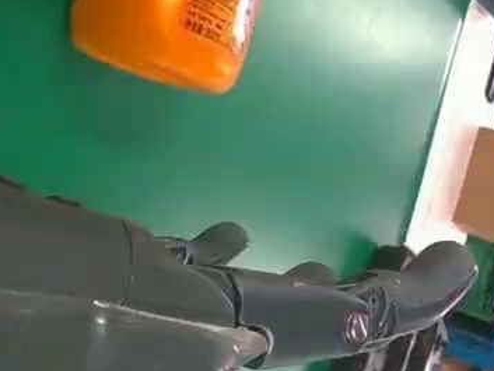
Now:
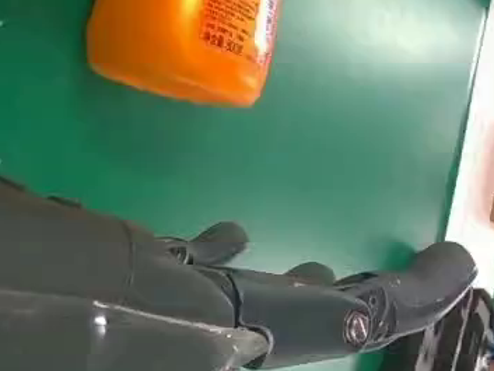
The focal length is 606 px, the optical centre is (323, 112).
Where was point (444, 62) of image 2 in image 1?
[418, 63]
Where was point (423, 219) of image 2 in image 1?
[387, 215]
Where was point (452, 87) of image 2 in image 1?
[425, 89]
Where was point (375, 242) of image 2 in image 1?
[340, 236]
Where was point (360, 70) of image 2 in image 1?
[335, 66]
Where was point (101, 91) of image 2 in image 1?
[81, 69]
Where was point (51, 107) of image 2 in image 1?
[31, 81]
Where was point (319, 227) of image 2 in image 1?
[285, 216]
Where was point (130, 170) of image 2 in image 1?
[104, 147]
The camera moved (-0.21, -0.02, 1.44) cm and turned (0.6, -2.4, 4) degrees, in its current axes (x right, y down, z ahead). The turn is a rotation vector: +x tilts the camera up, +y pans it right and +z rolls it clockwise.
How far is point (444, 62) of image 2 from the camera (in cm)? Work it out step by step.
Match in image 1: (418, 63)
Lens distortion: small
Corrected for the turn = (418, 63) rotated by (-0.6, 2.4, -4) degrees = (441, 62)
Parallax in x = 441 - 444 = -3 px, too small to triangulate
Depth by eye ~ 77.3 cm
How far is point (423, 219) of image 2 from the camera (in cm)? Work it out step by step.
Match in image 1: (387, 215)
Lens distortion: small
Corrected for the turn = (387, 215) rotated by (-0.6, 2.4, -4) degrees = (420, 216)
Parallax in x = 420 - 423 = -3 px, too small to triangulate
Depth by eye ~ 79.0 cm
